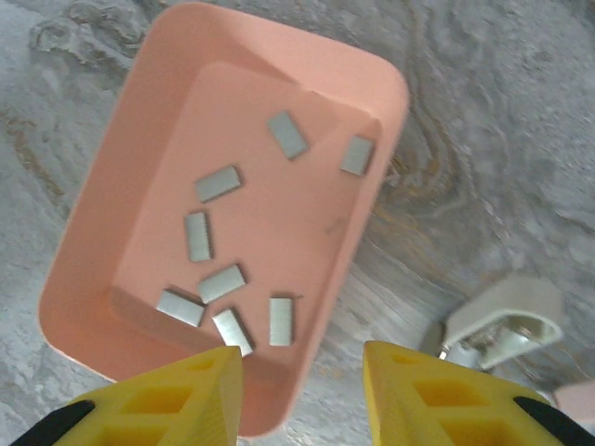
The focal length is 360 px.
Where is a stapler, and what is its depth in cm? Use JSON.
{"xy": [502, 325], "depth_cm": 13.5}
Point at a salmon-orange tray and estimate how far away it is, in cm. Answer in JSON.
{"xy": [112, 223], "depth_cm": 19.7}
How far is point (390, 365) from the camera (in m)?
0.076
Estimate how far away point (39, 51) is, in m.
0.233
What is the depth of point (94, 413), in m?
0.061
